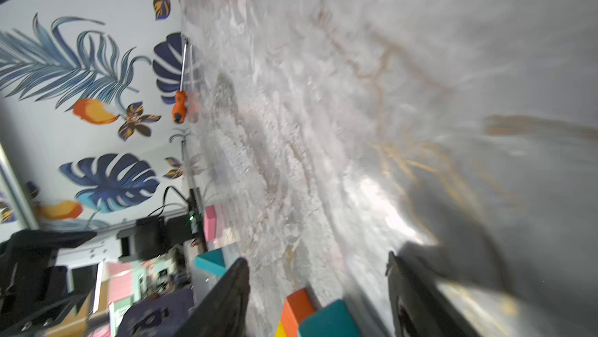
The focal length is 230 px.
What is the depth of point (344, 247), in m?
0.120
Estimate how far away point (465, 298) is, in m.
0.074
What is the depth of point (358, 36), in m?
0.101
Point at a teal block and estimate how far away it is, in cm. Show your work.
Location: (328, 331)
Endpoints: (300, 325), (356, 325)
Apparent size = 356 - 300 = 56 px
Physical size ≈ 2.9 cm
Distance from the camera = focal length * physical size / apparent size = 230 * 2.9 / 56 = 11.9 cm
